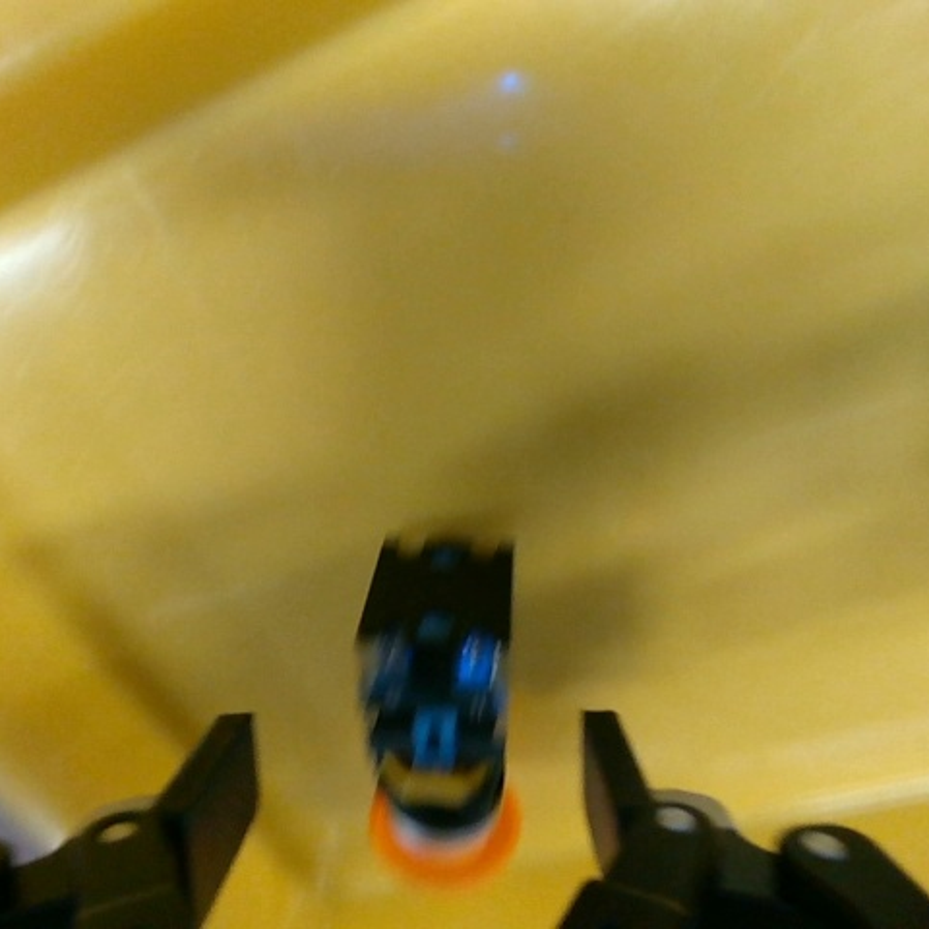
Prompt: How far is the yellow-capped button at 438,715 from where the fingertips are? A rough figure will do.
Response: 2 cm

